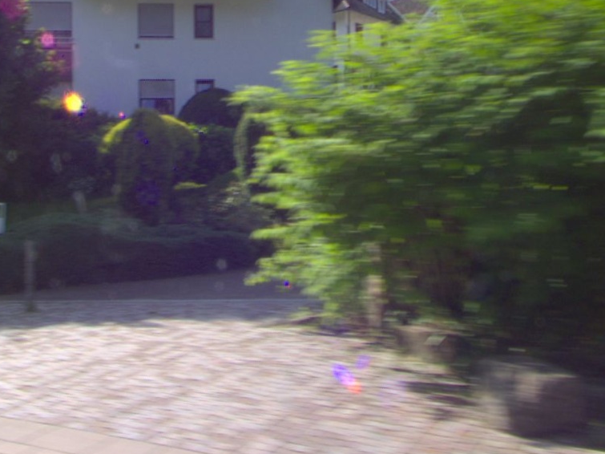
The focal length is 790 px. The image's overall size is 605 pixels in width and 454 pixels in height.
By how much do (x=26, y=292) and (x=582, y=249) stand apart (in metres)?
8.15

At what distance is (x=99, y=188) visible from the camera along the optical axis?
72.6 ft

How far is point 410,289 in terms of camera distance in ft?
23.0

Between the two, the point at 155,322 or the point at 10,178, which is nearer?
the point at 155,322

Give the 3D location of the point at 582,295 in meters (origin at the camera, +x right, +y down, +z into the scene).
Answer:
(2.22, 0.52, 6.74)

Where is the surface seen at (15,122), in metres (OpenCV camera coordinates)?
(-7.96, -2.79, 20.90)

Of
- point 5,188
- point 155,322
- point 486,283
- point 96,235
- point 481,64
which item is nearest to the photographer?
point 481,64

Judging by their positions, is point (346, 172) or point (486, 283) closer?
point (346, 172)

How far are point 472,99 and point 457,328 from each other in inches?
70.9

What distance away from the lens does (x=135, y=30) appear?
28.7 m

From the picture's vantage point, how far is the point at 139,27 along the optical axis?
28772 mm

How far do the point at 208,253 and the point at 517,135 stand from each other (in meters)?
7.61

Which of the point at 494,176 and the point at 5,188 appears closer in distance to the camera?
the point at 494,176

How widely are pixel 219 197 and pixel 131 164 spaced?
6.86 feet

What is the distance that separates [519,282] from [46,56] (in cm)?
2017

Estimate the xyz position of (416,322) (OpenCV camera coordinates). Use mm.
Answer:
(980, 813, 7248)

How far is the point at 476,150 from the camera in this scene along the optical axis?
19.8 ft

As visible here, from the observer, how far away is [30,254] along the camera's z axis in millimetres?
9387

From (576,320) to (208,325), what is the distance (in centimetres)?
358

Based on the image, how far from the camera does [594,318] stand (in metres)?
6.65

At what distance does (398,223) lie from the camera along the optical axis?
631 centimetres

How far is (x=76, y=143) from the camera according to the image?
77.7 feet

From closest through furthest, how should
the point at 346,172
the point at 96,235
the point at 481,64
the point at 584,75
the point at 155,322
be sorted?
the point at 584,75 < the point at 481,64 < the point at 346,172 < the point at 155,322 < the point at 96,235
